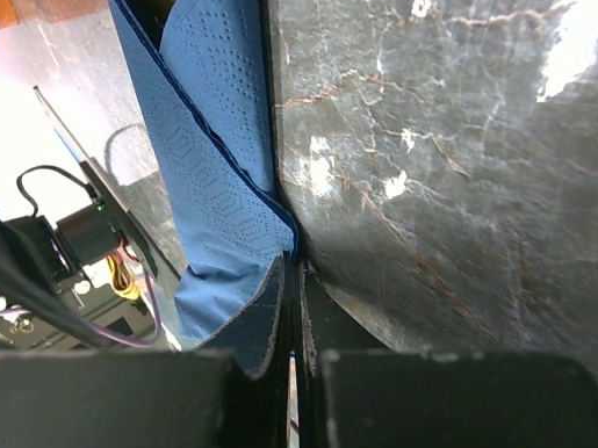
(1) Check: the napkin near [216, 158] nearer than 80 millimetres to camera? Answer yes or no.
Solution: No.
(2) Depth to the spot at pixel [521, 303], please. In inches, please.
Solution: 3.1 inches.
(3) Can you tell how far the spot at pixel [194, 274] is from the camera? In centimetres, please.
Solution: 20.4 centimetres.
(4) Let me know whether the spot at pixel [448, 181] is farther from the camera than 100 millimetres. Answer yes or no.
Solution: No.
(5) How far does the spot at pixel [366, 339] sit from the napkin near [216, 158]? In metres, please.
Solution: 0.077 metres.
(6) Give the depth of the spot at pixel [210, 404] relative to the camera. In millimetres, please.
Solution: 32 millimetres.
